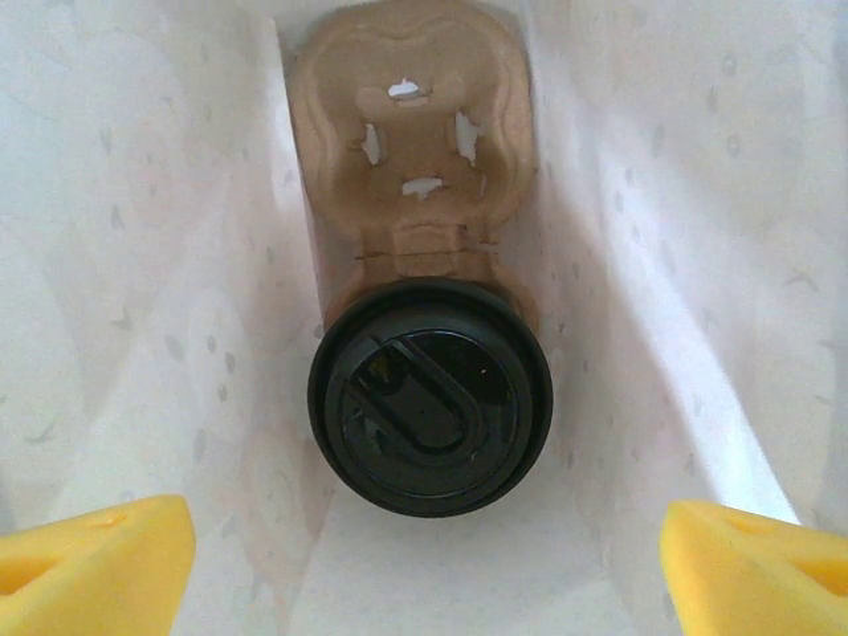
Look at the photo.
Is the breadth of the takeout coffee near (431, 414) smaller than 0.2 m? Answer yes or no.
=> yes
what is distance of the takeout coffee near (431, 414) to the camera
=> 17.5 cm, roughly.
